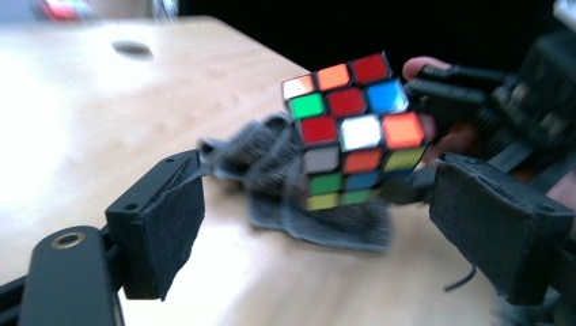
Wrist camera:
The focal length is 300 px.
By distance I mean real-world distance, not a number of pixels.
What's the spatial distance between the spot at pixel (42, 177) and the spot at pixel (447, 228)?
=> About 0.264 meters.
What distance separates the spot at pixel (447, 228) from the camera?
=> About 0.092 meters.
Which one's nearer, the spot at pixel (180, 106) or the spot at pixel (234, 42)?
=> The spot at pixel (180, 106).
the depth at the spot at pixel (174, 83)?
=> About 0.377 meters.
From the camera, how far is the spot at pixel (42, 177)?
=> About 0.217 meters.
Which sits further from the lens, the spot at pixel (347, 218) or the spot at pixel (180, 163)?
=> The spot at pixel (347, 218).
